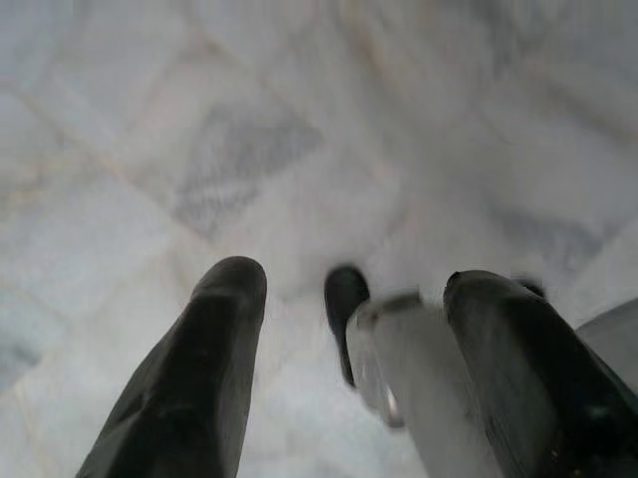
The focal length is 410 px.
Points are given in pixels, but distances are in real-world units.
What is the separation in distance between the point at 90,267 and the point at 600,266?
82.2cm

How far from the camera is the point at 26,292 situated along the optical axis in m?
0.624

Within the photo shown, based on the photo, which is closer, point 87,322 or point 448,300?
point 448,300

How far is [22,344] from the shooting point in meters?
0.627

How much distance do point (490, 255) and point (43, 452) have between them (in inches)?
30.82

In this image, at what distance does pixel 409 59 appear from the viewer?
649mm

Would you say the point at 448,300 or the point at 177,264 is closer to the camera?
the point at 448,300

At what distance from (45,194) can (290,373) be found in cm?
47.5

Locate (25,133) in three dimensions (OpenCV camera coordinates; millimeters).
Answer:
(-471, -164, 615)

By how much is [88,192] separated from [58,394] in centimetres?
32.4

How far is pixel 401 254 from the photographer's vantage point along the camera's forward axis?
65.0cm

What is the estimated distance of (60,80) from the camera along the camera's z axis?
0.614 meters

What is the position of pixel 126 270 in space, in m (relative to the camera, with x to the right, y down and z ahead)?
(-0.321, 0.048, 0.631)

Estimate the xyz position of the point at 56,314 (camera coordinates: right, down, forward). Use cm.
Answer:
(-43.1, 11.6, 62.8)

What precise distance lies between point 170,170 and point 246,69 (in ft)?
0.652

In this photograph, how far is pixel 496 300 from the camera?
81 millimetres

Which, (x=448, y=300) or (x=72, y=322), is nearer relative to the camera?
(x=448, y=300)

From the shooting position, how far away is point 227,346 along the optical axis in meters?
0.067

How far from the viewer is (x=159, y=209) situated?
2.069 feet

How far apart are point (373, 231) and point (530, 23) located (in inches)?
17.04

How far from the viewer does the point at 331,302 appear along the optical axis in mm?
624
